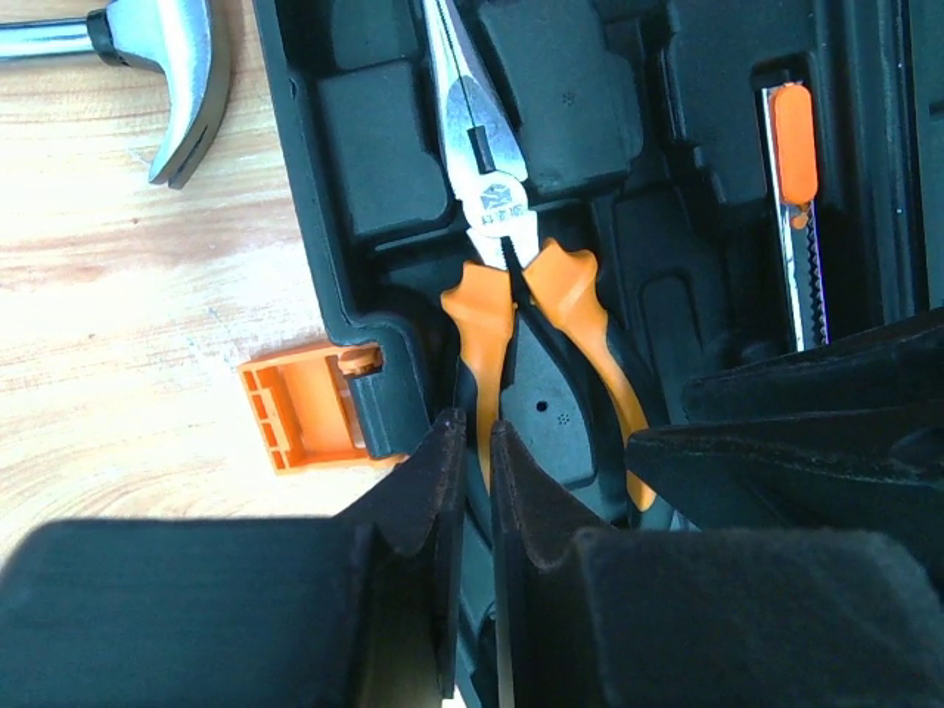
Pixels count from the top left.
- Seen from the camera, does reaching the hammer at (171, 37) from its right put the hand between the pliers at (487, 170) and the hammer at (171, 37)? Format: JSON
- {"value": "yes"}
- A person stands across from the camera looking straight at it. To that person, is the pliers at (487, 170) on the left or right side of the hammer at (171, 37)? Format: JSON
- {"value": "left"}
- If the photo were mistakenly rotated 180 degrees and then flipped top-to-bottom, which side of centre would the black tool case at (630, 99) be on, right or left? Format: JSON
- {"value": "left"}
